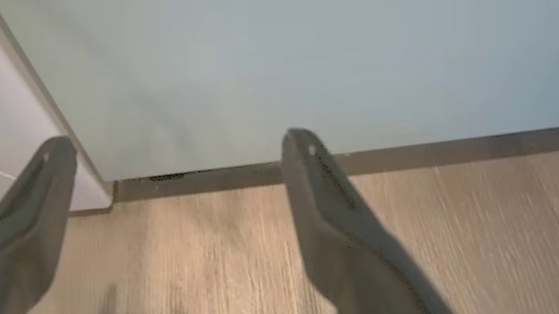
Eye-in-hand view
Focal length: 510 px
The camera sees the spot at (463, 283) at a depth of 18.2 in.
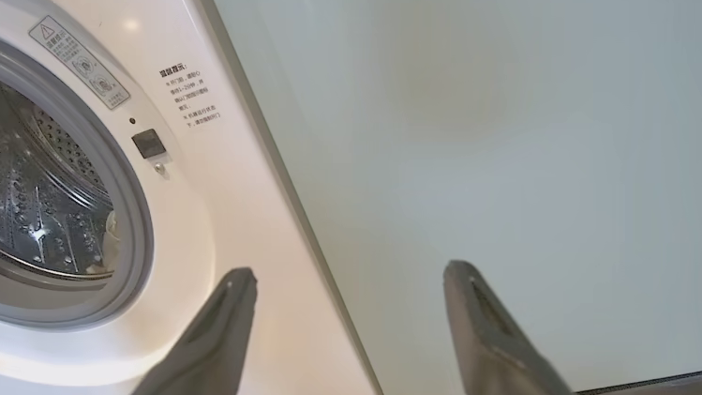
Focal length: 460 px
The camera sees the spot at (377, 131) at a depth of 14.1 in.
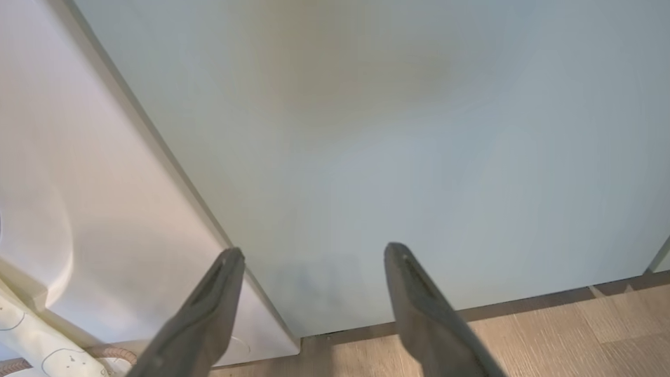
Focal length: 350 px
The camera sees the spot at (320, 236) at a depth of 11.6 in.
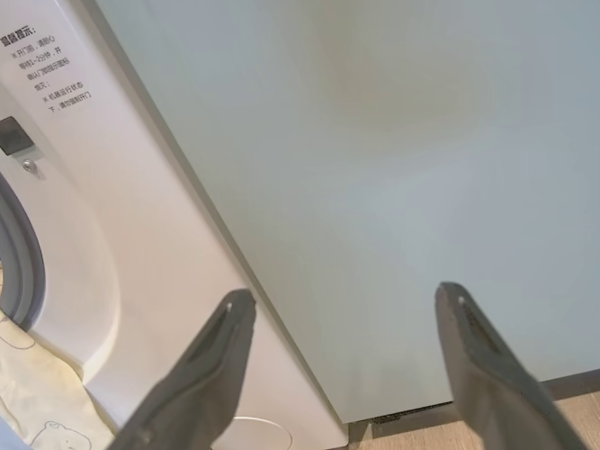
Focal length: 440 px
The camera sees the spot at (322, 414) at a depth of 18.8 in.
